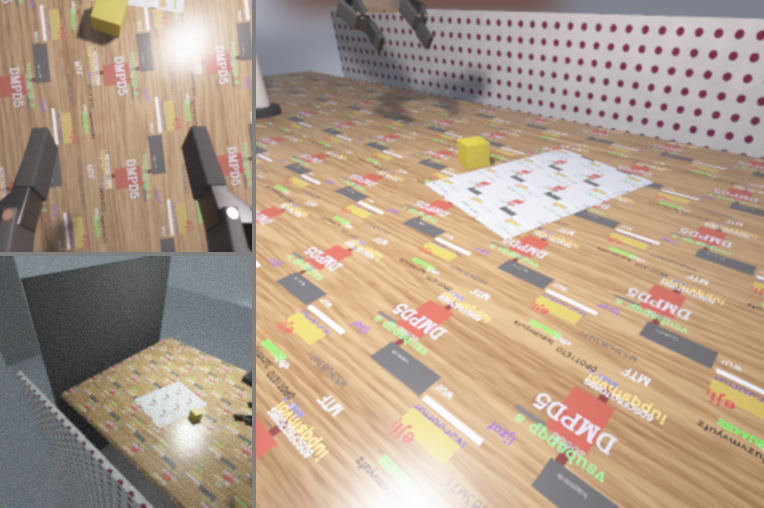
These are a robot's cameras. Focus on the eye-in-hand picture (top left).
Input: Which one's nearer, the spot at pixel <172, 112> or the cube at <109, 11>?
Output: cube at <109, 11>
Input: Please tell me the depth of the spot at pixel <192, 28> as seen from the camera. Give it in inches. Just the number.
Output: 12.2
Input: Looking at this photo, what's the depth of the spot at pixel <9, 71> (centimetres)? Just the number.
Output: 29.4
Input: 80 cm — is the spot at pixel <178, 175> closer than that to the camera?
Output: yes
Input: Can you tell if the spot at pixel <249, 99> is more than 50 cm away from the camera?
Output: no
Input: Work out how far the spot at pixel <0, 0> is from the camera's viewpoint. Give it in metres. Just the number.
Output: 0.286
